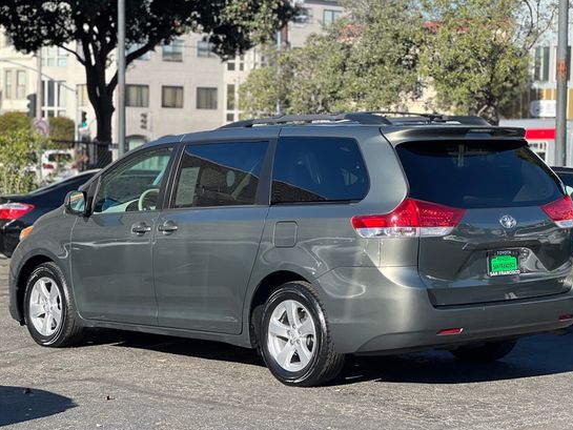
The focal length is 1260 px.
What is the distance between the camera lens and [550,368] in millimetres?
9116

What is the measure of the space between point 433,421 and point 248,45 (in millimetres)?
28800

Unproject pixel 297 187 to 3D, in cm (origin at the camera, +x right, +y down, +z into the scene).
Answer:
(7, -18, 843)

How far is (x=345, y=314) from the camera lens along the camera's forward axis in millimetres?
7940

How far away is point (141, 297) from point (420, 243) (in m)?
2.51

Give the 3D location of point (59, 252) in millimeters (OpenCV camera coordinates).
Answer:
(-1812, 302, 10085)

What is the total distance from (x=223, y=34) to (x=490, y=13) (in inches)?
534

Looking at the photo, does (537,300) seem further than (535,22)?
No

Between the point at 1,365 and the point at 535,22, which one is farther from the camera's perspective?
the point at 535,22

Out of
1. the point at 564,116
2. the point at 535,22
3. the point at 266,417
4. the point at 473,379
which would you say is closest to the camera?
the point at 266,417

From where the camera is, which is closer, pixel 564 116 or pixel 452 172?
pixel 452 172

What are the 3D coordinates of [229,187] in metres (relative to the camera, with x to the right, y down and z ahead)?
(-0.40, -0.19, 8.94)

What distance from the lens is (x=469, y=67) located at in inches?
1850

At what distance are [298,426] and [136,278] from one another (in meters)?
2.67

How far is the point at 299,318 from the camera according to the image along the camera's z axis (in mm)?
8319

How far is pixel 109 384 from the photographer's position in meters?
8.53

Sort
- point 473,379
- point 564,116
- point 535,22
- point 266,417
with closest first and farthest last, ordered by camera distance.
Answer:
point 266,417 → point 473,379 → point 564,116 → point 535,22

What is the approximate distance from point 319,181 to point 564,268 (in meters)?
1.80

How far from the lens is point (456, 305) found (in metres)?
7.96

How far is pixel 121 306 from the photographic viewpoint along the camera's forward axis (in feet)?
31.4

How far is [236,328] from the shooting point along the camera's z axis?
870cm

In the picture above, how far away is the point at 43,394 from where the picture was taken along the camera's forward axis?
8150mm

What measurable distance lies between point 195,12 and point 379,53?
53.6ft
